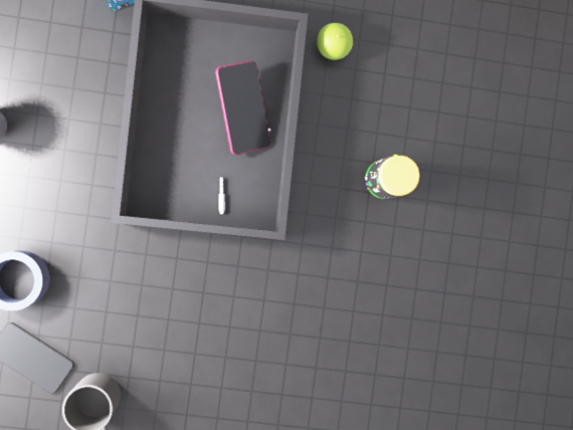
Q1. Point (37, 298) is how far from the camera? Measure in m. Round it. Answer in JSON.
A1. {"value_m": 1.2}

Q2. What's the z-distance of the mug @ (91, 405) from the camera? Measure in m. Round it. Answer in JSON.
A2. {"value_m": 1.2}

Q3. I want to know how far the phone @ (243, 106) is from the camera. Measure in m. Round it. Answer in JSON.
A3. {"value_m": 1.2}

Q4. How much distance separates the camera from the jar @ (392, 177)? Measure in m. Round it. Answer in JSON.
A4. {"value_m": 1.2}

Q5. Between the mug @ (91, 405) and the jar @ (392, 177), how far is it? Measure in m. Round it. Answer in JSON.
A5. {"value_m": 0.7}

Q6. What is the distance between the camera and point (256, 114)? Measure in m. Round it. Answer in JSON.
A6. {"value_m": 1.2}

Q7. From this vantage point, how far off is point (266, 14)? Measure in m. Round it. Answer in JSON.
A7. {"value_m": 1.2}

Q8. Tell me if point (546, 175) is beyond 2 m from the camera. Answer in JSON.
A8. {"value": false}

